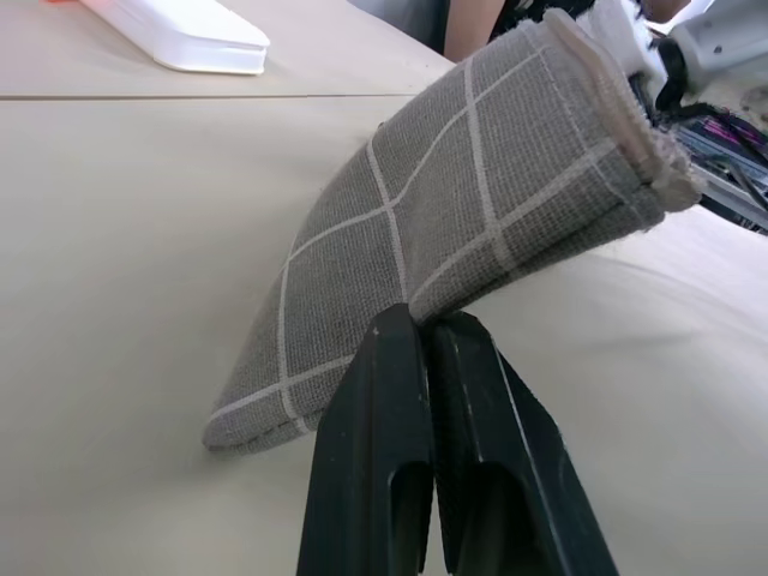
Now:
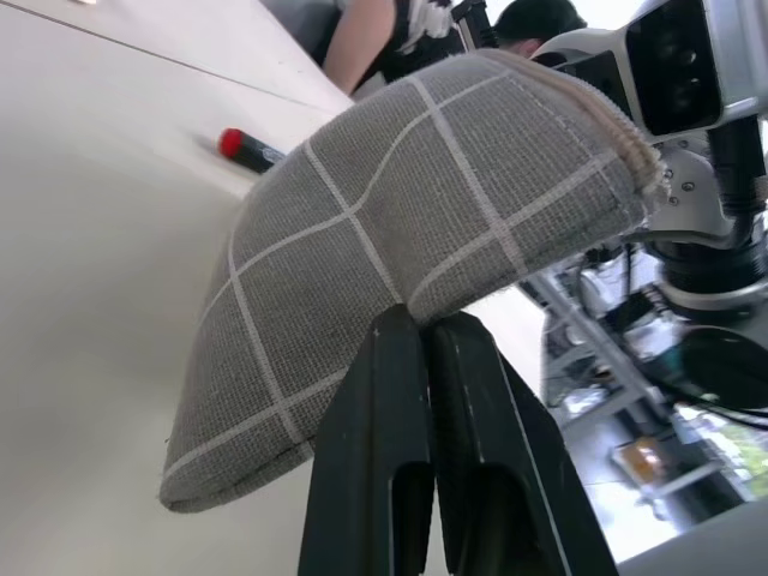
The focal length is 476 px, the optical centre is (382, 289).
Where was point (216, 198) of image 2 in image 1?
hidden
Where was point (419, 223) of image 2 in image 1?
moved
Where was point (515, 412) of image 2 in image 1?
on the gripper
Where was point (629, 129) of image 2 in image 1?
on the gripper
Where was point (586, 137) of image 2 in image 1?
on the gripper
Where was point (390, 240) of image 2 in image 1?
moved
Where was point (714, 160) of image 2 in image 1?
out of view
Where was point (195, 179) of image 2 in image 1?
hidden
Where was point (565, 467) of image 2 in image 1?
on the gripper
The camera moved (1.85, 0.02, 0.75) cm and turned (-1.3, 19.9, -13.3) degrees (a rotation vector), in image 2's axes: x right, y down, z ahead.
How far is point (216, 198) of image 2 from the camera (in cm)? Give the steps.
In image 1: hidden, so can't triangulate
Depth: about 27.3 cm
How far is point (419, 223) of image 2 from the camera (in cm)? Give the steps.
In image 1: it moved, so can't triangulate
Depth: about 10.0 cm
